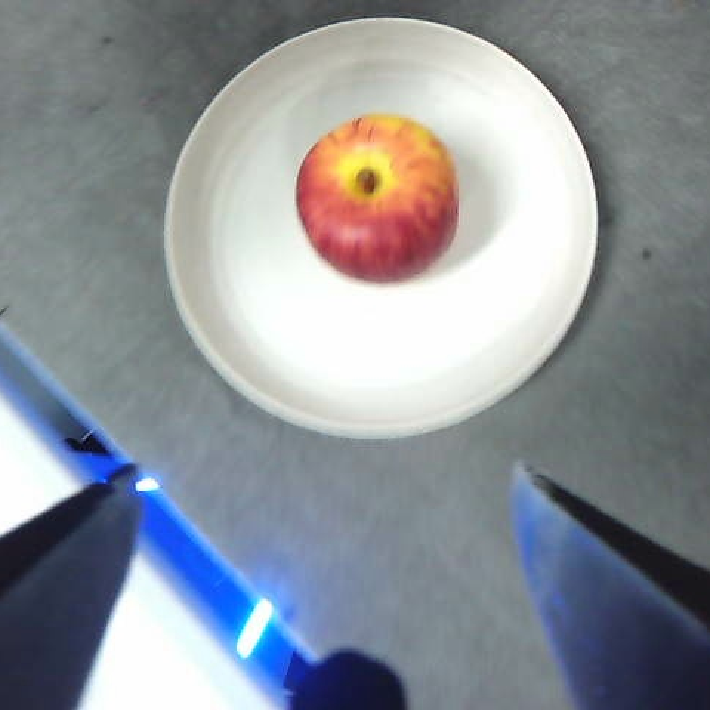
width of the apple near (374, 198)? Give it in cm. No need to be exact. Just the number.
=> 7
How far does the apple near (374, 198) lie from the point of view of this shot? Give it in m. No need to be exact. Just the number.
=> 0.27
